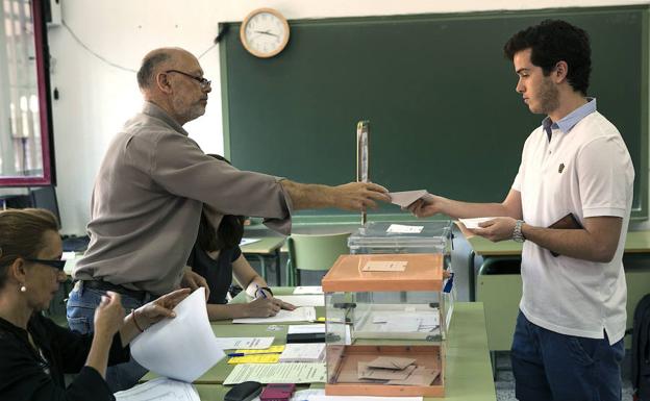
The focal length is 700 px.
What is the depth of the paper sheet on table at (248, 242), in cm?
461.7
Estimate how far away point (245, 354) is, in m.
2.06
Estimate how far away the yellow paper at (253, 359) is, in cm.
200.4
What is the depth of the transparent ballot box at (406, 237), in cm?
216.8
